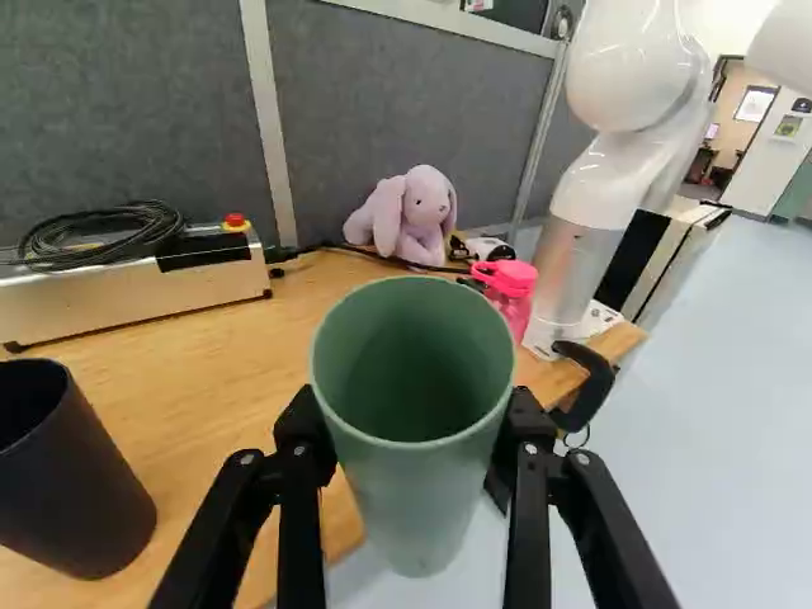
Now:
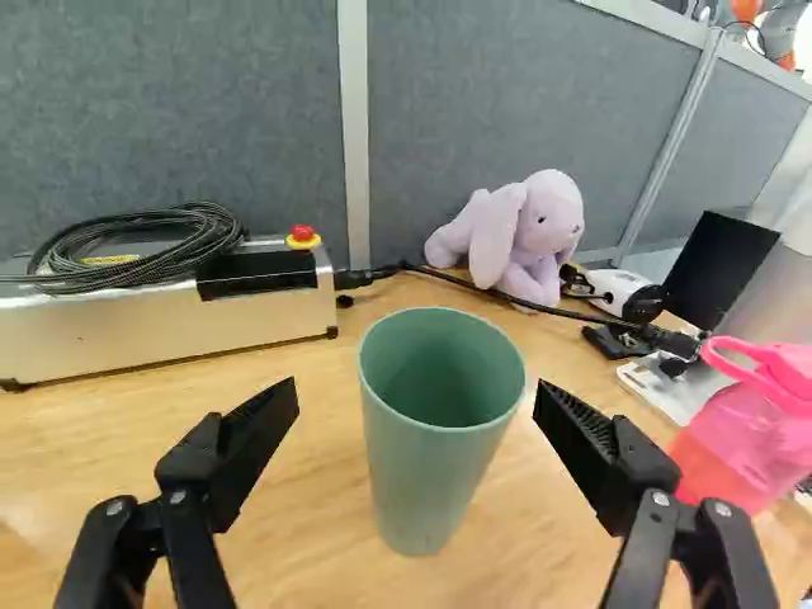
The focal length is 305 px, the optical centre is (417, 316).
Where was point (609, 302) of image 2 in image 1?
[477, 260]
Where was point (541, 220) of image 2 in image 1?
[418, 202]
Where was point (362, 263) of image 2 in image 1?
[290, 242]
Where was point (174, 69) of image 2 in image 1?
[114, 93]
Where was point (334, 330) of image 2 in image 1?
[269, 292]
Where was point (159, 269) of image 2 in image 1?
[123, 251]
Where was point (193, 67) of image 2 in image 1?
[130, 91]
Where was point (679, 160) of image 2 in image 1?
[549, 148]
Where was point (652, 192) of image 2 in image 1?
[530, 175]
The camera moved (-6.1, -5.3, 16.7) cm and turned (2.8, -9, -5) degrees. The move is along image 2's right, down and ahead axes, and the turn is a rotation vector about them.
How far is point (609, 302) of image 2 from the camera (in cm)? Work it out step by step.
Same point in image 1: (477, 260)
Lens distortion: small
Corrected for the turn = (477, 260) rotated by (-2.8, 9, 5) degrees = (532, 281)
Disparity in x = 532 - 609 = -77 px
Pixels from centre = 532 - 417 = 115 px
Depth = (focal length * move right - pixels from centre * move ahead) / disparity = (305 * (-6.1) - 115 * 16.7) / (-77) = (-1860.5 - 1920.5) / (-77) = -3781 / (-77) = 49.1 cm
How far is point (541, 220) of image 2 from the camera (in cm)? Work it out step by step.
Same point in image 1: (418, 202)
Lens distortion: small
Corrected for the turn = (418, 202) rotated by (-2.8, 9, 5) degrees = (475, 220)
Disparity in x = 475 - 541 = -66 px
Pixels from centre = 475 - 417 = 58 px
Depth = (focal length * move right - pixels from centre * move ahead) / disparity = (305 * (-6.1) - 58 * 16.7) / (-66) = (-1860.5 - 968.6) / (-66) = -2829.1 / (-66) = 42.9 cm
